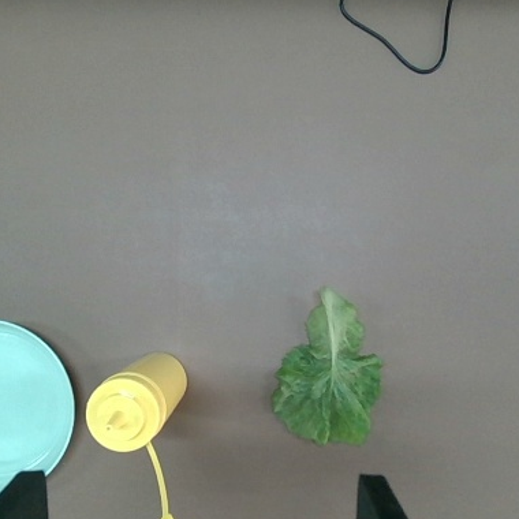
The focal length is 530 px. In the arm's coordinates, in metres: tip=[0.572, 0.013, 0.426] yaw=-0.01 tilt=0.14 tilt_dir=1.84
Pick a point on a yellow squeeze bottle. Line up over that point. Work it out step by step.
Yellow squeeze bottle: pixel (131, 406)
Where the gripper would land: (244, 356)
Error right in the picture: about -0.086 m
Error up in the picture: about -0.024 m
Picture right, in the arm's axes = (cos(yaw), sin(yaw)) = (cos(-0.01), sin(-0.01)) = (1.000, -0.010)
Picture up, in the arm's axes = (-sin(yaw), cos(yaw)) = (0.010, 1.000)
Move = error right * picture right + error up * picture up = -0.086 * (1.000, -0.010) + (-0.024) * (0.010, 1.000) = (-0.086, -0.023) m
Goal = tip + move = (0.572, 0.013) + (-0.086, -0.023) = (0.486, -0.010) m
Length of the move = sqrt((-0.086)^2 + (-0.023)^2) = 0.089 m
Lined up to begin with (within 0.02 m)? 0.089 >= 0.02, so no
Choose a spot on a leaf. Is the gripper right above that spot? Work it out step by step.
Leaf: pixel (325, 396)
Where the gripper would land: (244, 356)
Error right in the picture: about 0.089 m
Error up in the picture: about -0.044 m
Picture right, in the arm's axes = (cos(yaw), sin(yaw)) = (cos(-0.01), sin(-0.01)) = (1.000, -0.010)
Picture up, in the arm's axes = (-sin(yaw), cos(yaw)) = (0.010, 1.000)
Move = error right * picture right + error up * picture up = 0.089 * (1.000, -0.010) + (-0.044) * (0.010, 1.000) = (0.089, -0.045) m
Goal = tip + move = (0.572, 0.013) + (0.089, -0.045) = (0.661, -0.032) m
Length of the move = sqrt(0.089^2 + (-0.045)^2) = 0.100 m
Lined up (within 0.02 m)? 0.100 >= 0.02, so no
